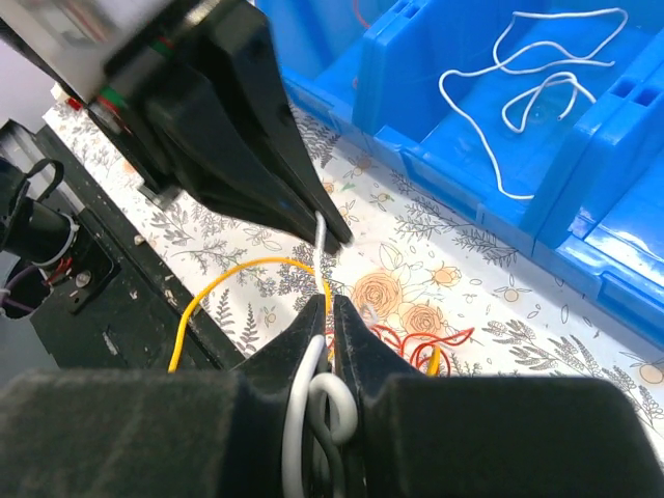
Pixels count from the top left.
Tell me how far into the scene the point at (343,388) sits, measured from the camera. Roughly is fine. Estimated at 8 centimeters.
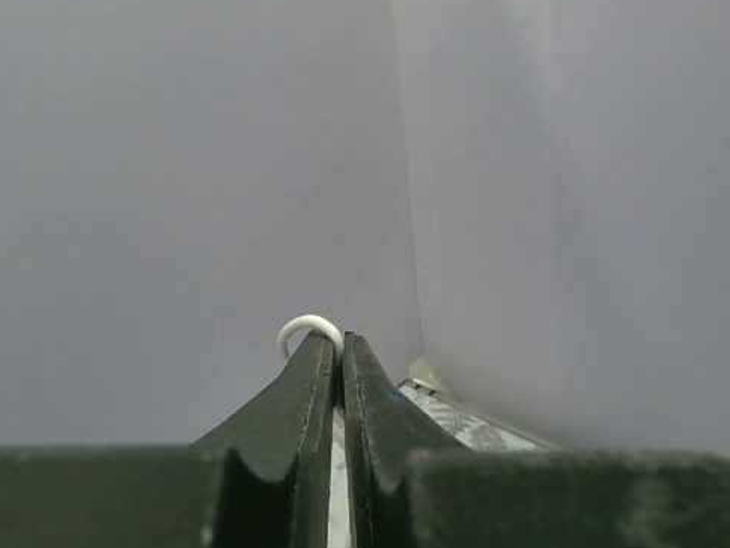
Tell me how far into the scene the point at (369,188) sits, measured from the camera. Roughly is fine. Estimated at 82 centimeters.
